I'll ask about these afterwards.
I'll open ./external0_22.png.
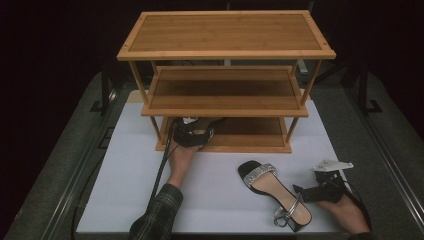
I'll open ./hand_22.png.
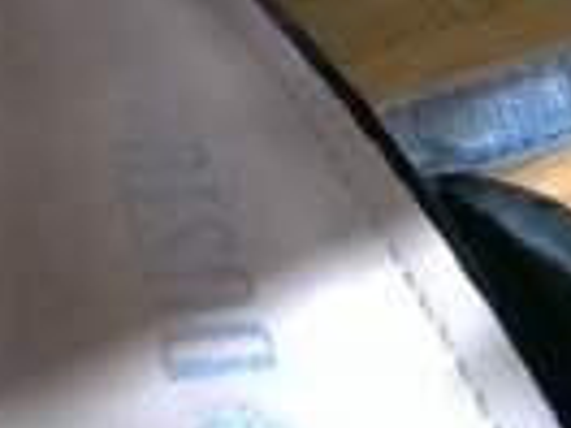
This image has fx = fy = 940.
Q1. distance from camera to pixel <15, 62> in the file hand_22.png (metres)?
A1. 0.096

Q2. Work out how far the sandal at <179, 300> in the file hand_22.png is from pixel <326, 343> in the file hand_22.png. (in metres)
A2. 0.012

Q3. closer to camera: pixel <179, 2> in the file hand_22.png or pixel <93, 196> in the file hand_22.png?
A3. pixel <93, 196> in the file hand_22.png

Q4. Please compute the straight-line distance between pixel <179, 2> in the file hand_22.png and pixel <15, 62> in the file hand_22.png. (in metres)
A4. 0.025

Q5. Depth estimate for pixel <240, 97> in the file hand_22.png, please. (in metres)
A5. 0.096

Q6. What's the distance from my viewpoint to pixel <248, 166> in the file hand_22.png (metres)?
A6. 0.090

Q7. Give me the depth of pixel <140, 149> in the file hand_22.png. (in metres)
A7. 0.089

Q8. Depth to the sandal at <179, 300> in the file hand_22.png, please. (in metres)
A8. 0.078

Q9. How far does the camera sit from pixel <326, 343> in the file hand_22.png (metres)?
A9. 0.079

